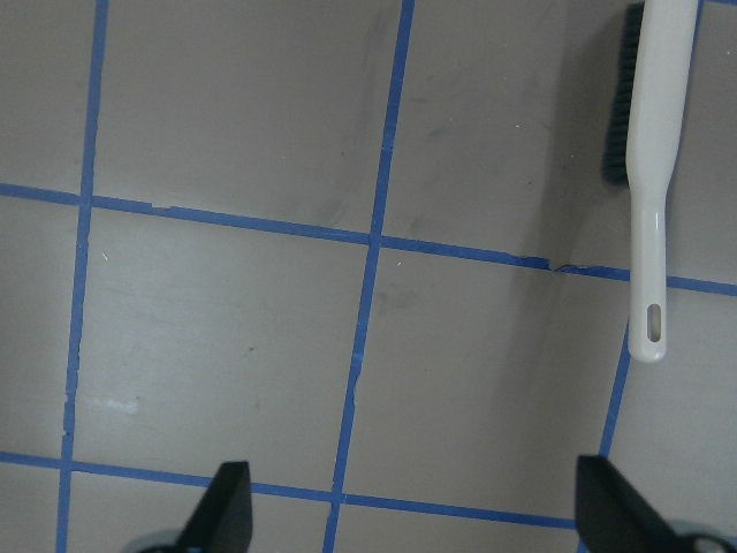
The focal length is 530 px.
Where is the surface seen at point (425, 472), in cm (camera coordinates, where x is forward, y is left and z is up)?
(48.7, -4.6, -18.3)

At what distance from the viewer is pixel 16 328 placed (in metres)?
0.46

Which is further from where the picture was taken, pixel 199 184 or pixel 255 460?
pixel 255 460

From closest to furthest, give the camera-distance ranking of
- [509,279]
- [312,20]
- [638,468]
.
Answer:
1. [312,20]
2. [509,279]
3. [638,468]

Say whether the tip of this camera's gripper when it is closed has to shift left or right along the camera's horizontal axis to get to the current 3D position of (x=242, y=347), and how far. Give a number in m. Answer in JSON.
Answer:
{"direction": "left", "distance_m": 0.127}

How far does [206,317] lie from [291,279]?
0.08 m

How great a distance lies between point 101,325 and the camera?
459 mm

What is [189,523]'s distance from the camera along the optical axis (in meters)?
0.11

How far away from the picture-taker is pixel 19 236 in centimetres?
44.6

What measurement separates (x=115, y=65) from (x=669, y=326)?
0.52 metres

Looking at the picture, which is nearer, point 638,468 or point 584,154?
point 584,154

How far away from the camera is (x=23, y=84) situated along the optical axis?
428 mm

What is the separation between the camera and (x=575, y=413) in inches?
19.00

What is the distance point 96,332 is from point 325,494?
0.25 meters

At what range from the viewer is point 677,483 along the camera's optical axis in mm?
496

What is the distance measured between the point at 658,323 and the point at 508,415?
0.16 metres

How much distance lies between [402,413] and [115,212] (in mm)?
301

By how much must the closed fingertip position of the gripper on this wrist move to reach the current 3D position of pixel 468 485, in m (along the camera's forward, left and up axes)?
(0.330, -0.075, -0.136)

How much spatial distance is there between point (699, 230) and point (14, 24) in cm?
59.3

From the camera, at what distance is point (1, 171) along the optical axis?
0.44 meters

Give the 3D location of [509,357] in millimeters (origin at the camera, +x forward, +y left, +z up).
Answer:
(473, -119, -75)

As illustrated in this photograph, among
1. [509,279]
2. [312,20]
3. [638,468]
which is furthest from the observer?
[638,468]

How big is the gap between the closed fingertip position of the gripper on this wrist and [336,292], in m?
0.31

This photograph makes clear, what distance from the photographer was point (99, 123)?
43.4 centimetres

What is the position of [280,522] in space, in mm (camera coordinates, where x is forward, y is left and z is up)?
(490, 88, -230)

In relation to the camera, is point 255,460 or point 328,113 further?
point 255,460

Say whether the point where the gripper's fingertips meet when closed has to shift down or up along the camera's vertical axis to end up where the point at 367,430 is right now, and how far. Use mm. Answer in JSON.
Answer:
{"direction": "down", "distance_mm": 82}
